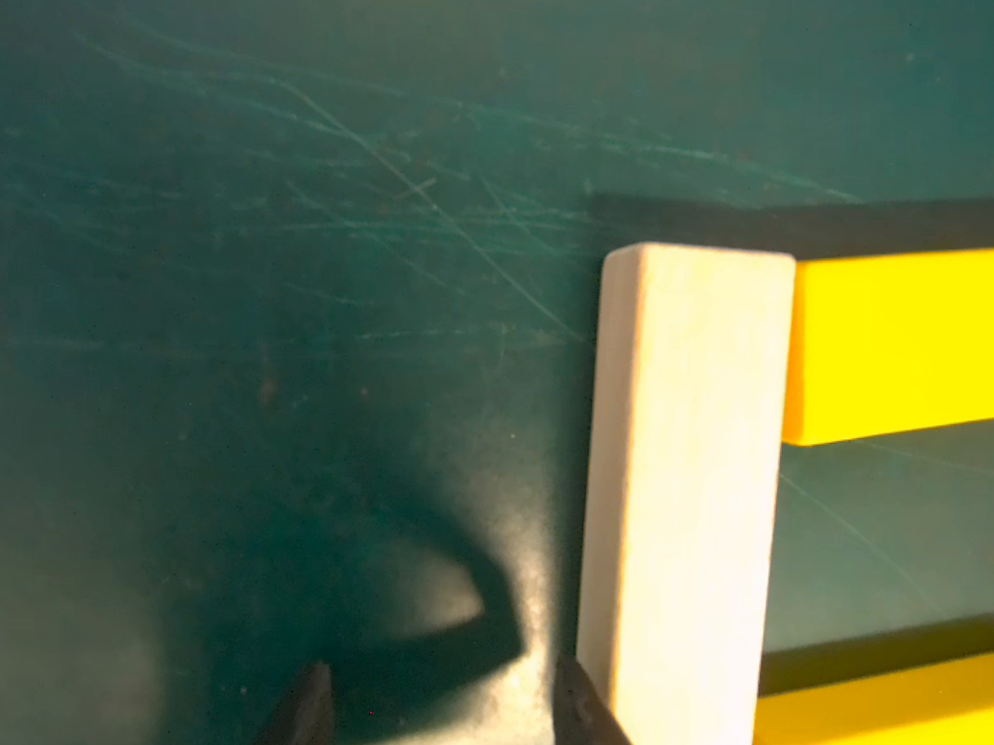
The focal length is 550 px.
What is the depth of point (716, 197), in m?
0.095
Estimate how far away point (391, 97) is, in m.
0.083
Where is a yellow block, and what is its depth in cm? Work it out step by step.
Position in the image: (928, 339)
Edge pixels: (980, 250), (992, 418)
Apparent span = √((992 - 980)² + (418 - 250)²) = 168 px
Physical span ≈ 2.8 cm
Distance = focal length × physical span / apparent span = 550 × 2.8 / 168 = 9.2 cm
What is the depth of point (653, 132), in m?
0.092
